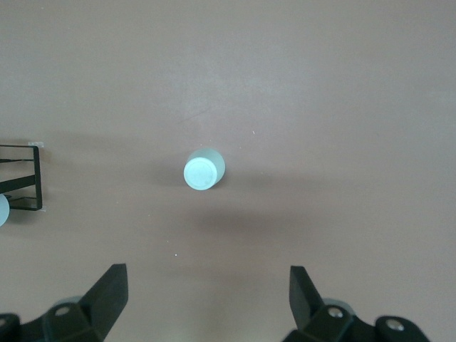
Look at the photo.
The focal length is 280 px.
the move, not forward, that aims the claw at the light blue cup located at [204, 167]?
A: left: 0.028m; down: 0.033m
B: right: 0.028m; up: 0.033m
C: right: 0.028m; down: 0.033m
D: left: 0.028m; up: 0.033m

D

